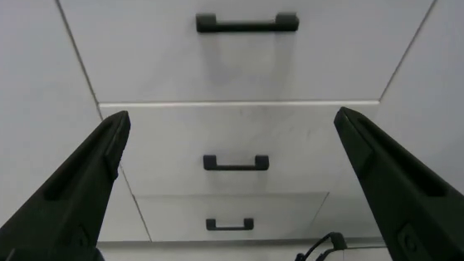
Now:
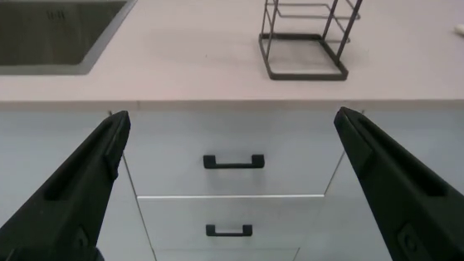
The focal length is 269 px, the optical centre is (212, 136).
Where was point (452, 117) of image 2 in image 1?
out of view
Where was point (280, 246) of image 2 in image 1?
[302, 190]
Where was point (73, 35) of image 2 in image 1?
out of view
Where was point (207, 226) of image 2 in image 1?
[207, 152]
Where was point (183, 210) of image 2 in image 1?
[172, 124]
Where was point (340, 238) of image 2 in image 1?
hidden
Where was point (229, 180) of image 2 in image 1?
[238, 62]
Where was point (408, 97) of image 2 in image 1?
out of view
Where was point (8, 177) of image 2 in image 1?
out of view
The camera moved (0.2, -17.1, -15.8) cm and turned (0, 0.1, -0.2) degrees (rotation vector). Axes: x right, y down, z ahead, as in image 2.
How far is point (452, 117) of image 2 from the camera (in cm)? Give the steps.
Match in image 1: out of view, so can't triangulate
Estimated depth ≈ 38.6 cm
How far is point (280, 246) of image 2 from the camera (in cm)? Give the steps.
Match in image 1: (302, 190)
Lens distortion: small
With the camera's turn undone = (302, 190) rotated by (0, -0.1, 0.2) degrees = (301, 190)
Disparity in y = 190 − 246 = -56 px
Pixels from centre = 190 − 136 = 54 px
Depth = (focal length × move down − pixels from centre × move ahead) / disparity = (269 × (-17.1) − 54 × (-15.8)) / (-56) = (-4599.9 − (-853.2)) / (-56) = -3746.7 / (-56) = 66.9 cm
